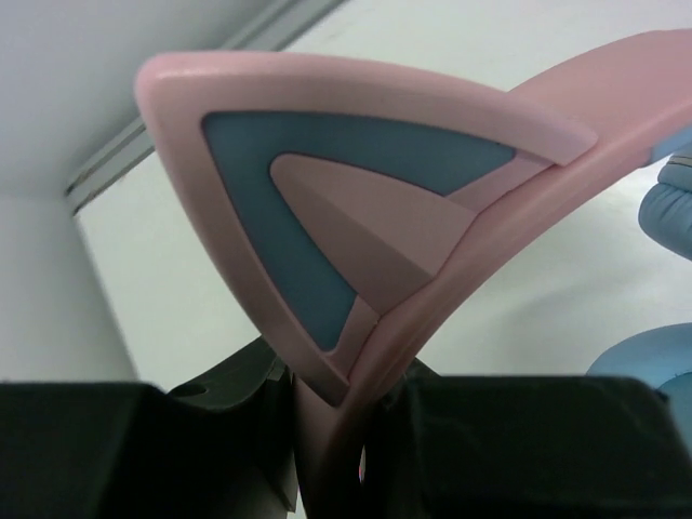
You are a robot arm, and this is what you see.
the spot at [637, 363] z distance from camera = 0.148m
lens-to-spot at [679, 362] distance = 0.143m
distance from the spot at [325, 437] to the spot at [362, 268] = 0.033m
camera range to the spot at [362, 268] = 0.067m
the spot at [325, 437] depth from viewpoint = 0.077m
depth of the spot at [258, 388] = 0.073m
